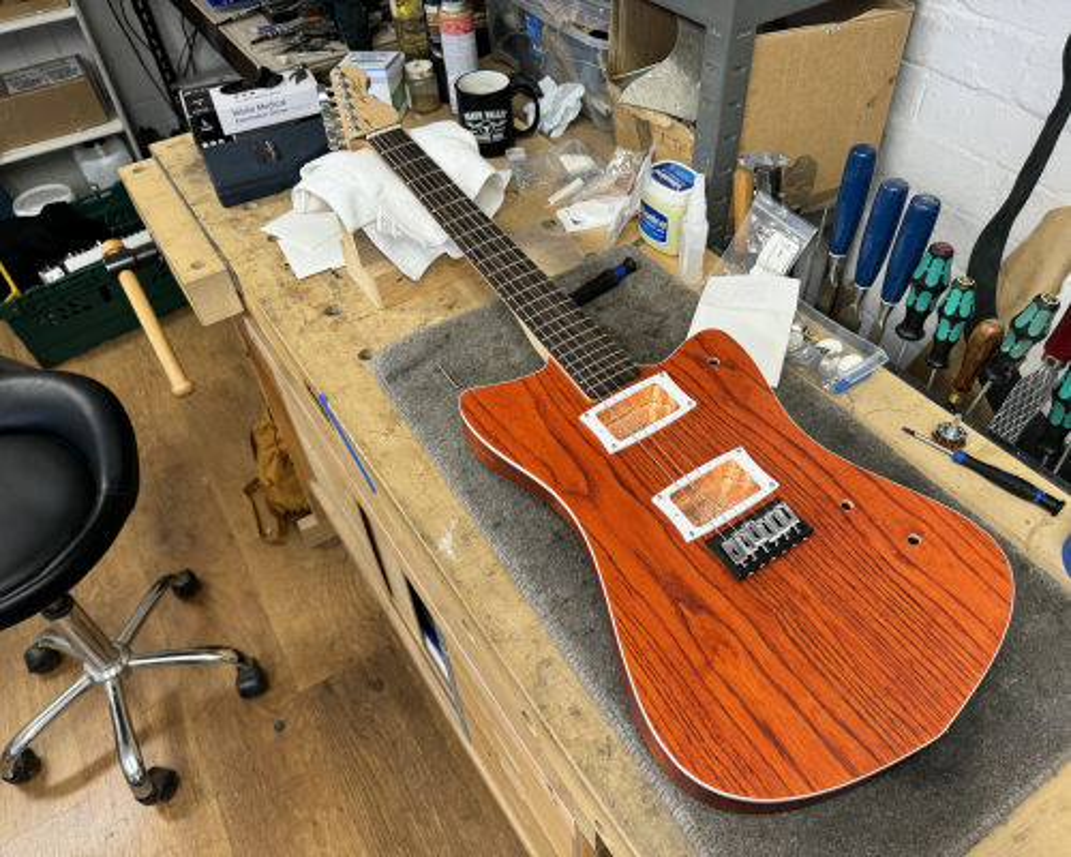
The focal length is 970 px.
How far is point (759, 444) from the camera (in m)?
0.86
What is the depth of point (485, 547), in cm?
88.5
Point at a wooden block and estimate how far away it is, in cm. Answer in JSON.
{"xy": [444, 266], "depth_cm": 112.8}
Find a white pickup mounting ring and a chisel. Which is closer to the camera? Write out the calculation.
White pickup mounting ring: at (637, 412), depth ~ 89.8 cm
Chisel: at (847, 221), depth ~ 101.9 cm
Comparison: 89.8 < 101.9
Answer: white pickup mounting ring
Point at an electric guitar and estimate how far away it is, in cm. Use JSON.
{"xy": [725, 536], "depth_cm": 79.2}
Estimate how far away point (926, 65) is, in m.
1.15
